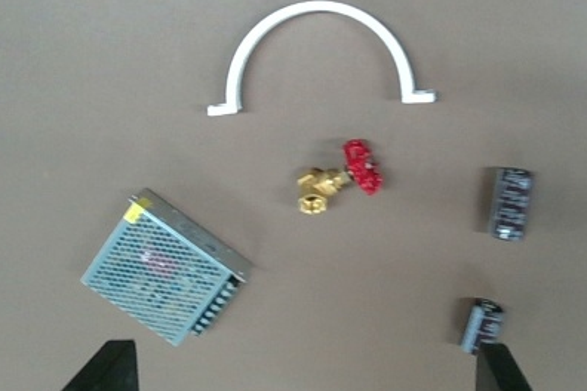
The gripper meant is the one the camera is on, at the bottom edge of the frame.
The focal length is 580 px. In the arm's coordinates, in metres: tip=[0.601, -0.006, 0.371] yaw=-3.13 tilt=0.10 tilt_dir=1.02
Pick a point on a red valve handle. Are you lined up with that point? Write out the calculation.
Red valve handle: at (362, 166)
Where the gripper would land: (352, 161)
Gap right in the image: about 0.009 m
Gap up in the image: about -0.004 m
Image right, in the arm's axes = (cos(yaw), sin(yaw)) = (cos(-3.13), sin(-3.13)) = (-1.000, -0.012)
Image up, in the arm's axes = (-sin(yaw), cos(yaw)) = (0.012, -1.000)
Move = gap right * image right + gap up * image up = 0.009 * (-1.000, -0.012) + (-0.004) * (0.012, -1.000) = (-0.009, 0.004) m
New position = tip + move = (0.601, -0.006) + (-0.009, 0.004) = (0.592, -0.002) m
Distance to move = sqrt((-0.009)^2 + 0.004^2) = 0.010 m
Lined up (within 0.02 m)? 0.010 < 0.02, so yes
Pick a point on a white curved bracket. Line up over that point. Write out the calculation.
White curved bracket: at (412, 95)
Where the gripper would land: (352, 161)
Gap right in the image: about 0.053 m
Gap up in the image: about 0.054 m
Image right, in the arm's axes = (cos(yaw), sin(yaw)) = (cos(-3.13), sin(-3.13)) = (-1.000, -0.012)
Image up, in the arm's axes = (-sin(yaw), cos(yaw)) = (0.012, -1.000)
Move = gap right * image right + gap up * image up = 0.053 * (-1.000, -0.012) + 0.054 * (0.012, -1.000) = (-0.052, -0.055) m
New position = tip + move = (0.601, -0.006) + (-0.052, -0.055) = (0.549, -0.061) m
Distance to move = sqrt((-0.052)^2 + (-0.055)^2) = 0.076 m
Lined up before moving (within 0.02 m)? 0.076 >= 0.02, so no
